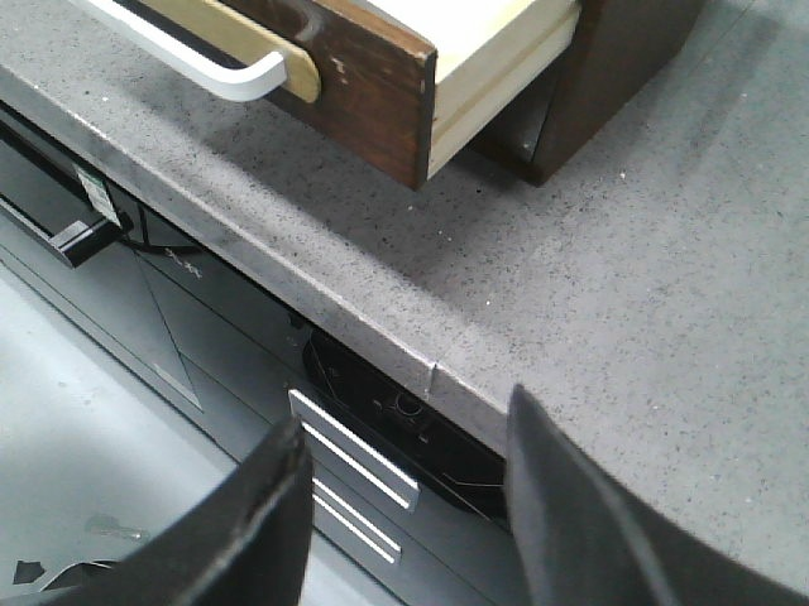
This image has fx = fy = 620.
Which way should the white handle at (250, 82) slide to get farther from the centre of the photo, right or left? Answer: Left.
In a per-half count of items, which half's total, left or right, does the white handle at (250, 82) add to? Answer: Left.
